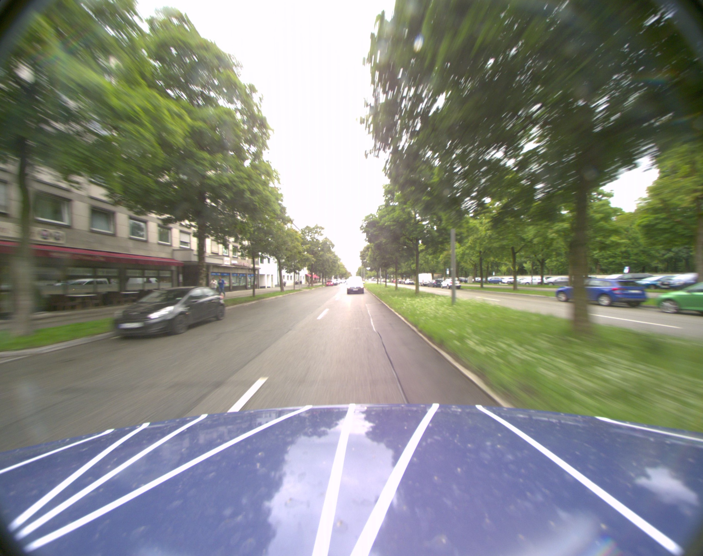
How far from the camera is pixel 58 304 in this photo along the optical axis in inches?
454

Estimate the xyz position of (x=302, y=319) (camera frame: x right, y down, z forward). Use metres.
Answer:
(-2.17, 1.65, 10.63)

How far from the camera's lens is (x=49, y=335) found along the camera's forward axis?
23.0 ft

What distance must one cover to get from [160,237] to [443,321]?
864 inches

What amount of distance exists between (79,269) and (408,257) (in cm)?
2219

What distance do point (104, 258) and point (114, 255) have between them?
1.64 m

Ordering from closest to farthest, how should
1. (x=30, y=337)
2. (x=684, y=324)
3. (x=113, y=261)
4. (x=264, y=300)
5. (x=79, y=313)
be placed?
(x=30, y=337)
(x=684, y=324)
(x=79, y=313)
(x=113, y=261)
(x=264, y=300)

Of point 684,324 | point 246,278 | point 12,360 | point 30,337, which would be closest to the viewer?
point 12,360

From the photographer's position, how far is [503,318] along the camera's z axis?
8.50 m

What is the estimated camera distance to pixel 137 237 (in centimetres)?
1693

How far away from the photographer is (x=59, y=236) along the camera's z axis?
1189 centimetres

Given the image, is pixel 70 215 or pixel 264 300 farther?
pixel 264 300

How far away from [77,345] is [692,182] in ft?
84.5

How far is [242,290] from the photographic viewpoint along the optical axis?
3193 cm

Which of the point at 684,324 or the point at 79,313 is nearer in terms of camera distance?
the point at 684,324

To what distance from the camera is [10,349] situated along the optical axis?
19.1 feet

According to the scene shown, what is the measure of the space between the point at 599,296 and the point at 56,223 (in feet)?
95.0

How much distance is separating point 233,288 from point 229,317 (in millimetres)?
19631

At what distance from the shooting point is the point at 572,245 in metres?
4.44

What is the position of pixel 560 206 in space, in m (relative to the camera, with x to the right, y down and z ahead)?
(5.94, -2.11, 7.05)

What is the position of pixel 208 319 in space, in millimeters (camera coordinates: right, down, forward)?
(-5375, 1441, 9228)

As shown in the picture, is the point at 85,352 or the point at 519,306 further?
the point at 519,306

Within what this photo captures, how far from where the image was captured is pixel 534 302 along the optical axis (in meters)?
17.0
